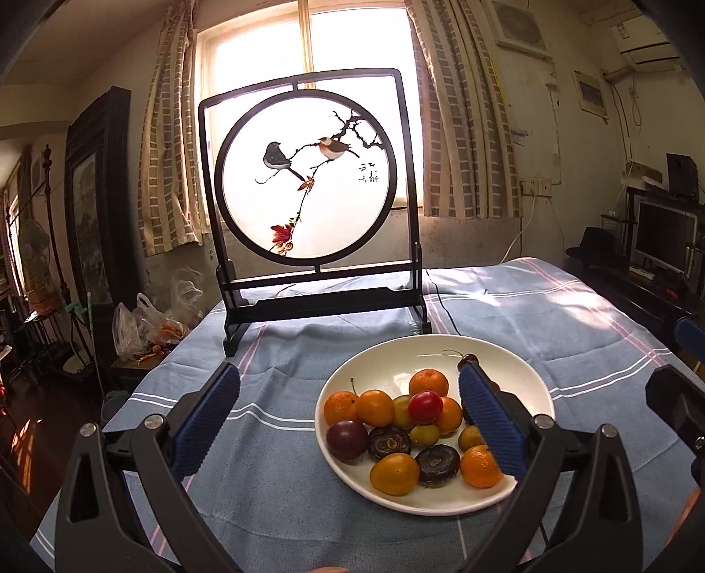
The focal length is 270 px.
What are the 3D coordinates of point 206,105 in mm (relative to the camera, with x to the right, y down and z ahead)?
(-242, -314, 336)

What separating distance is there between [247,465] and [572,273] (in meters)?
1.460

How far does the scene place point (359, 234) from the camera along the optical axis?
17.48 inches

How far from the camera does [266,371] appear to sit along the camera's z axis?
35.8cm

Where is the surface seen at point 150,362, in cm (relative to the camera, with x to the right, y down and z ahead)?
(-80.5, 29.5, 85.7)

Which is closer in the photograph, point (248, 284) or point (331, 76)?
point (331, 76)

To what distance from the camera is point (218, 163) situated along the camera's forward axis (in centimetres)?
36.9

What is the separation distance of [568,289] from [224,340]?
0.724 meters

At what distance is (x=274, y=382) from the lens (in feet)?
1.111

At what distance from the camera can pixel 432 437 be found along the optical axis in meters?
0.210

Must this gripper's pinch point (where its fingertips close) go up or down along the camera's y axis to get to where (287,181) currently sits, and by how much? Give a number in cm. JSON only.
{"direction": "up", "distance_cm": 20.8}

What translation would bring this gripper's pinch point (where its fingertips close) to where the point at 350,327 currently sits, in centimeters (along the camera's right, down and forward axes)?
(0.3, 3.3, 35.4)

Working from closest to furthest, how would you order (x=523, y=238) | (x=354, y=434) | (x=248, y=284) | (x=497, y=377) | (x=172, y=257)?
1. (x=354, y=434)
2. (x=497, y=377)
3. (x=248, y=284)
4. (x=523, y=238)
5. (x=172, y=257)

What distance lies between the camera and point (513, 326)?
0.408m

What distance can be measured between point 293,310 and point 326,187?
0.220m

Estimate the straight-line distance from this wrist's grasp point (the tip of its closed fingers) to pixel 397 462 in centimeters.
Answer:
12.0

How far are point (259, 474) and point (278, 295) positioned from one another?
1.497ft

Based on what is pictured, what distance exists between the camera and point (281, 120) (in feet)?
1.192

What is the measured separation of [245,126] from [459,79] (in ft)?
2.943

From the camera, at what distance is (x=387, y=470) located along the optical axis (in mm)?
177

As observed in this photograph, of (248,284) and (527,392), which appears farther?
(248,284)

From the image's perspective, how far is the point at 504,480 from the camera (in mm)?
161

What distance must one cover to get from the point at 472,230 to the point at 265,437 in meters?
1.128

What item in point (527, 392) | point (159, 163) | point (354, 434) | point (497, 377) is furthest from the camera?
point (159, 163)

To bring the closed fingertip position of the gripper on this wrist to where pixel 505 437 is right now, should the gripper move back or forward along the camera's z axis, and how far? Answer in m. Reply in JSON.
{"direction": "back", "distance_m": 0.064}

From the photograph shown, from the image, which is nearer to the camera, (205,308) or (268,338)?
(268,338)

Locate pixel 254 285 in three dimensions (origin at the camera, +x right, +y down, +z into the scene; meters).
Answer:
(-0.166, -0.008, 0.459)
